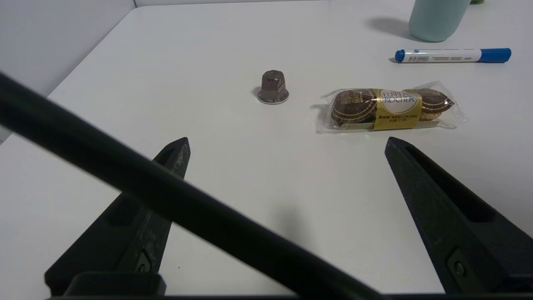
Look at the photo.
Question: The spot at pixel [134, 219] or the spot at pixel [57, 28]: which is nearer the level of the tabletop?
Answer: the spot at pixel [57, 28]

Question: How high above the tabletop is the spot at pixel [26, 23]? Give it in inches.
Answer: 2.6 inches

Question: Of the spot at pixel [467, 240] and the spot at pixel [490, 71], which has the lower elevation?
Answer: the spot at pixel [490, 71]

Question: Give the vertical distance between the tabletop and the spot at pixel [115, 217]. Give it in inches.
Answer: 4.2 inches

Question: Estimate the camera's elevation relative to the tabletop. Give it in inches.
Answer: 6.8 inches

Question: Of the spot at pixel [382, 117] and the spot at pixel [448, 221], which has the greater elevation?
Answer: the spot at pixel [448, 221]

